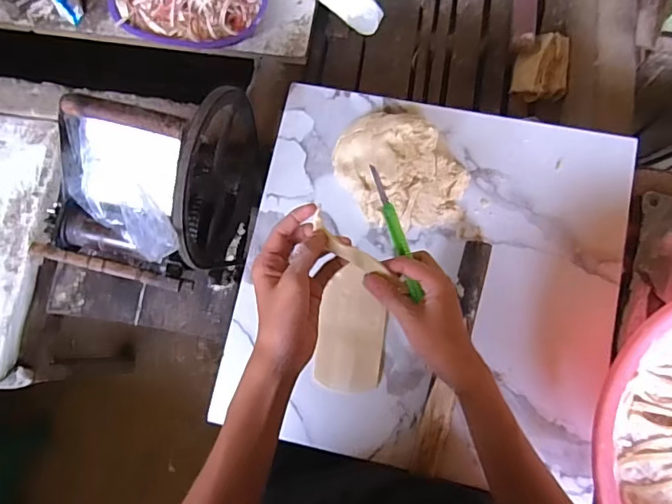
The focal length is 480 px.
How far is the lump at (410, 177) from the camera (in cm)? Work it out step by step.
Edge pixels: (333, 169), (467, 169)
Physical size across the line of sight ≈ 18.4 cm
Size in the image = 467 - 333 = 134 px
Distance = focal length · physical size / size in the image = 480 · 18.4 / 134 = 65.9 cm
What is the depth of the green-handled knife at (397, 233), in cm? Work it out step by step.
Edge pixels: (374, 166), (419, 302)
Physical size across the line of sight ≈ 15.2 cm
Size in the image = √((419 - 374)² + (302 - 166)²) = 143 px
Distance = focal length · physical size / size in the image = 480 · 15.2 / 143 = 51.0 cm
